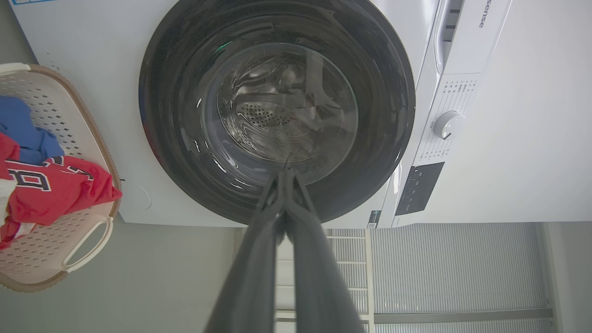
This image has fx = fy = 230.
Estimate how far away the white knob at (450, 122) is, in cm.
41.5
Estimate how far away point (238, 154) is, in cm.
53.5
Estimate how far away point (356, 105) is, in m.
0.41
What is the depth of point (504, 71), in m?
0.41
